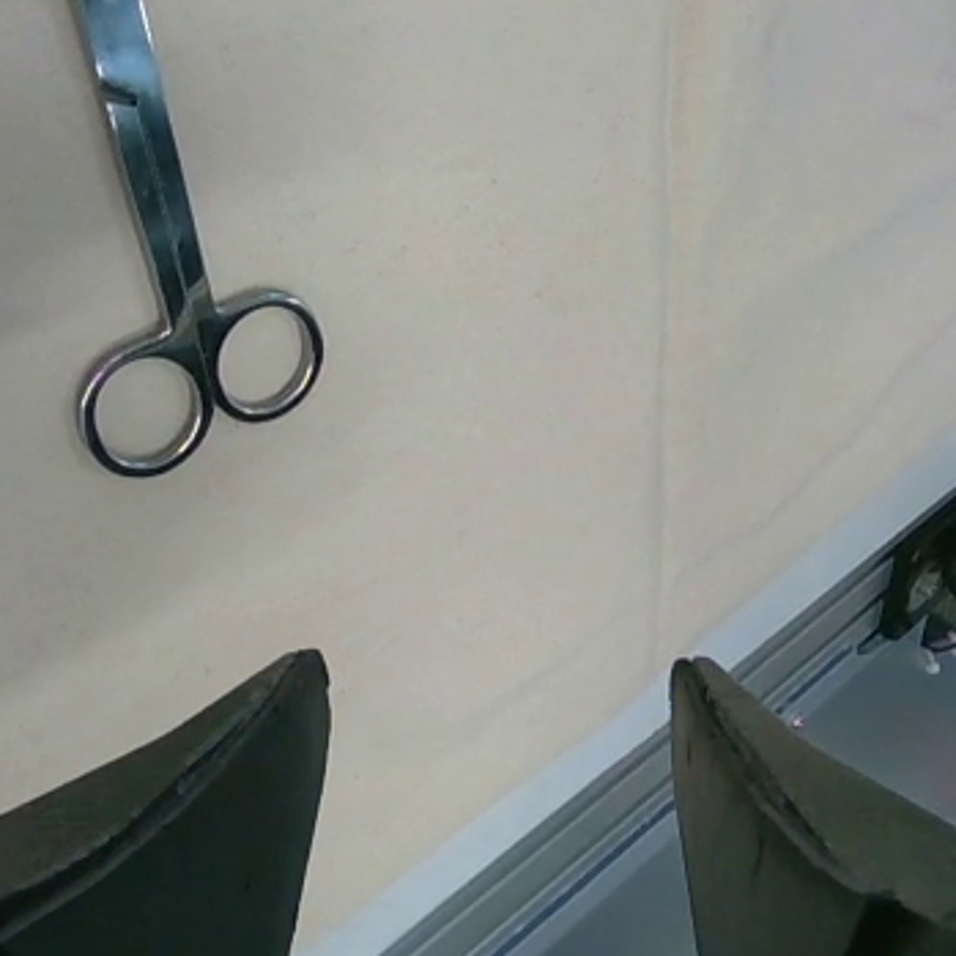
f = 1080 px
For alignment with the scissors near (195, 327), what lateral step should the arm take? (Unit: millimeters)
Left by 62 millimeters.
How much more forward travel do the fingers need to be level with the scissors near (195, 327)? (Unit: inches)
Approx. 3 inches.
